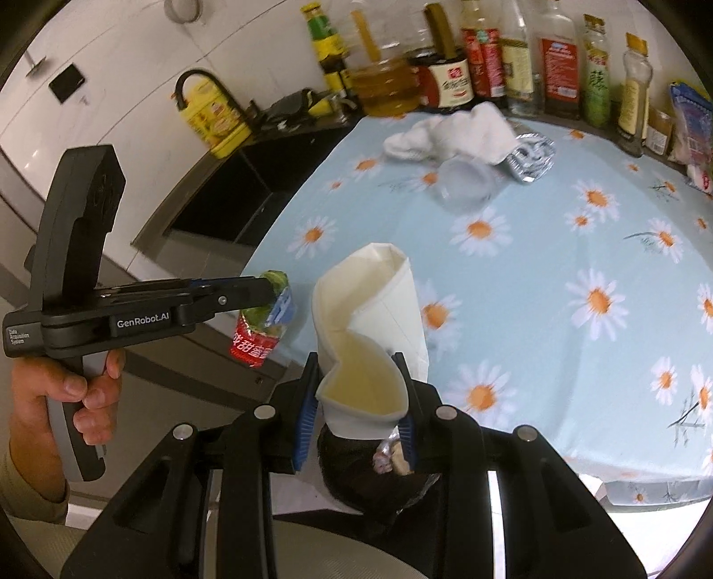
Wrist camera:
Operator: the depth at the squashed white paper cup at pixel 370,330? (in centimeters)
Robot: Roughly 10.6cm
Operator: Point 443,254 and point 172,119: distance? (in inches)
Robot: Roughly 30.4in
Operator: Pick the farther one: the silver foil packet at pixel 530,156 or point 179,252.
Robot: Point 179,252
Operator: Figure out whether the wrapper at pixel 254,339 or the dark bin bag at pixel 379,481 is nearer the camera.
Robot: The wrapper
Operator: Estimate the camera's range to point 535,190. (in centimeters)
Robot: Roughly 23.4cm
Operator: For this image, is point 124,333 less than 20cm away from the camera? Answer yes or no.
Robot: Yes
